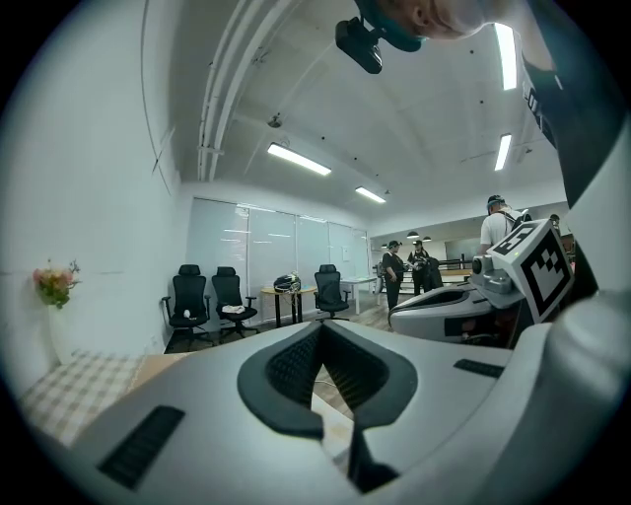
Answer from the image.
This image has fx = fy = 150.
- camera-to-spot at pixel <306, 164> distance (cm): 223
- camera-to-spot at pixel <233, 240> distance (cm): 247
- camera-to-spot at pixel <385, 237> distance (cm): 537
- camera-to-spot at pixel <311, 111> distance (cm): 199
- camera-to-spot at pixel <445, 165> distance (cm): 298
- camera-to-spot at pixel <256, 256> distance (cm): 274
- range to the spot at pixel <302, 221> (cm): 349
